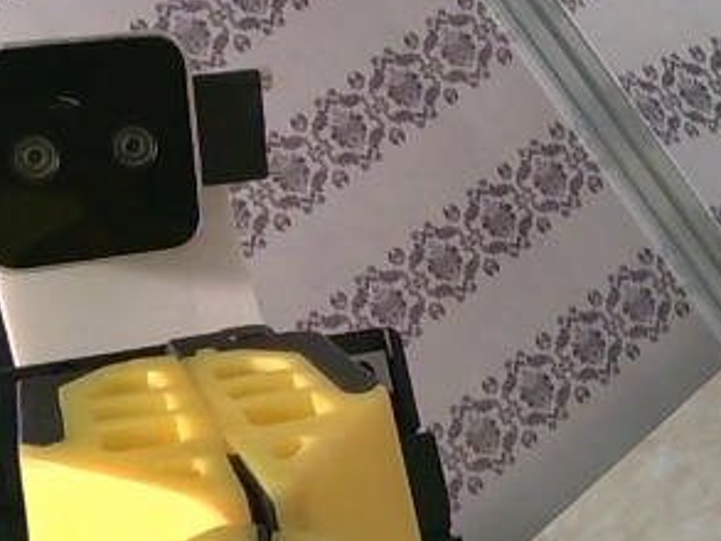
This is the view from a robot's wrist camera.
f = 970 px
Question: depth of the spot at pixel (330, 419)
I need it in millimetres. A rough figure will do.
Answer: 127 millimeters

Question: So how far is the spot at pixel (636, 284) from the spot at pixel (547, 134)? I need it in millimetres. A rough figure will do.
Answer: 150 millimeters

Question: Camera-to-spot at pixel (547, 134) range? I need it in millimetres. A rough figure will do.
Answer: 836 millimeters

Question: Guess how far the spot at pixel (436, 13) is from the lens. I need it in millimetres. A rough figure will do.
Answer: 811 millimeters

